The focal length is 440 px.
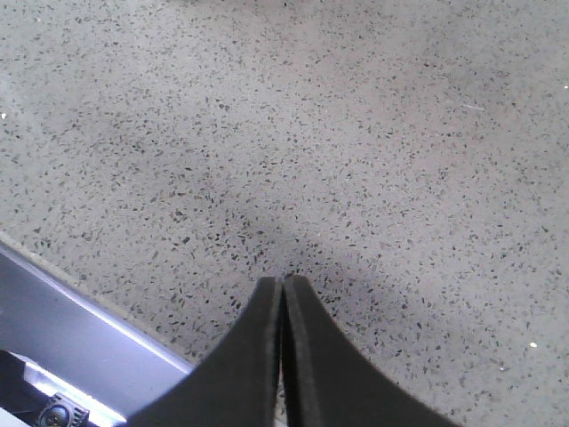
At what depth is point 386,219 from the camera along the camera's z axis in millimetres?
227

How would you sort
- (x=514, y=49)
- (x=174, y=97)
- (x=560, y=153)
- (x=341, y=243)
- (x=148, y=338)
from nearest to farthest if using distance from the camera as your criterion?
(x=148, y=338) < (x=341, y=243) < (x=174, y=97) < (x=560, y=153) < (x=514, y=49)

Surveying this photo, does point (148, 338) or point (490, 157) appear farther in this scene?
point (490, 157)

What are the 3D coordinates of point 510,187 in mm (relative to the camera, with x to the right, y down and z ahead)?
(129, -9, 248)

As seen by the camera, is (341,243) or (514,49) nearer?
(341,243)

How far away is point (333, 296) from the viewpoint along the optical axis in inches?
8.06

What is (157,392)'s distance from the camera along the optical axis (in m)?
0.186

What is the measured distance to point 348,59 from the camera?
27.1 cm

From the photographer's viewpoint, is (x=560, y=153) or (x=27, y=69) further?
(x=560, y=153)

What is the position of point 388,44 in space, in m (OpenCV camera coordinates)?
(0.068, -0.101, 0.281)

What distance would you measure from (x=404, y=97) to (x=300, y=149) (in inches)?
3.04

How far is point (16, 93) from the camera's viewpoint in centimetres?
22.7

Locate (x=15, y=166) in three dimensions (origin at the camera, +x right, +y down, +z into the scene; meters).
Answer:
(-0.127, -0.017, 0.210)

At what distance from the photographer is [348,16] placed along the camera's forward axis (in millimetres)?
286

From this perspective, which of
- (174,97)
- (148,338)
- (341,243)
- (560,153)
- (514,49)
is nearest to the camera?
(148,338)

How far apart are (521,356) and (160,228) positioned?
0.179m

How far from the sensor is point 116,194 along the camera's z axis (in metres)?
0.211

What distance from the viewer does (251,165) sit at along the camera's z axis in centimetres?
22.9

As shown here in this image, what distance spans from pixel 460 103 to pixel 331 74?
0.082m

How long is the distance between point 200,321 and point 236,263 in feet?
0.099

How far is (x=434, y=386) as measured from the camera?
0.194 meters

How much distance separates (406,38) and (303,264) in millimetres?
171

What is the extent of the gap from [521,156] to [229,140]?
0.558 ft
